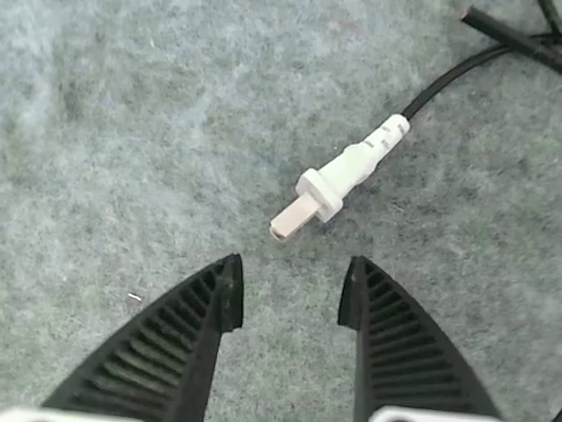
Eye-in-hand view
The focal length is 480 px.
What depth does the camera see the white two-prong plug seen at [341, 180] at?
=> 138mm
Estimate the distance between the camera and the surface at [30, 358].
=> 156mm
From this vantage point, how far off is the surface at [123, 186]?
=> 152mm
Which lies at a shorter distance from the camera: the surface at [515, 248] or the surface at [332, 181]?
=> the surface at [332, 181]
